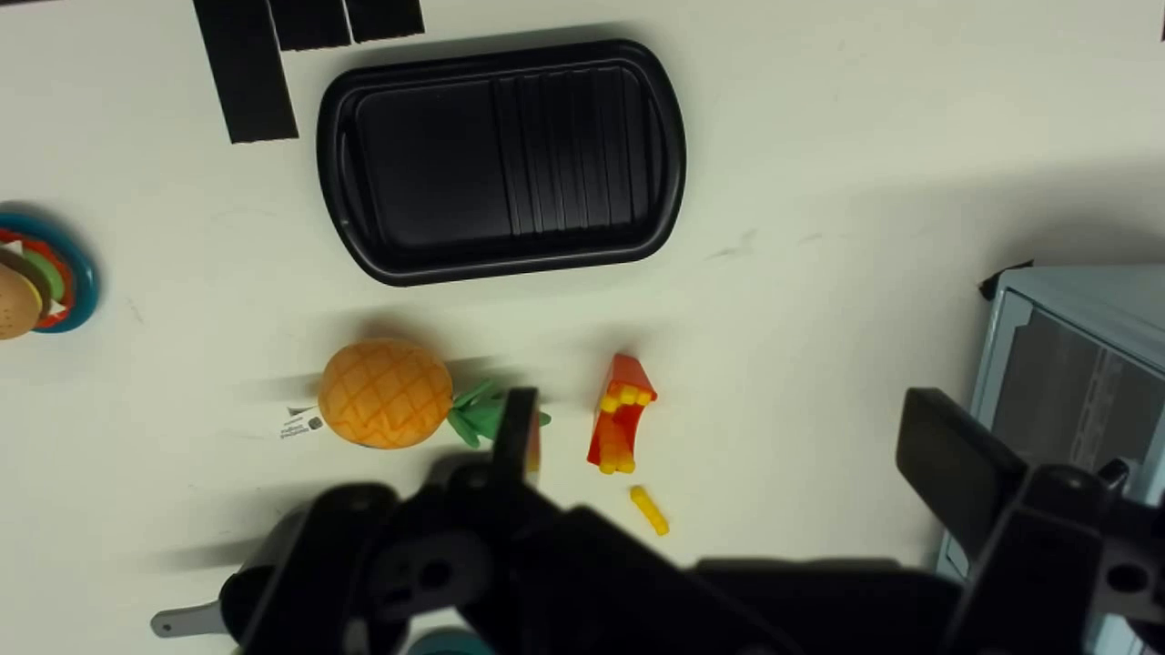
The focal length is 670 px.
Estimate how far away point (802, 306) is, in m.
0.538
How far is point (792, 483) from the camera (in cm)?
60.5
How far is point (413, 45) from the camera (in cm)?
46.5
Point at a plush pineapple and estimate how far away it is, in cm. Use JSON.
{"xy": [386, 385], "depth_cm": 48.8}
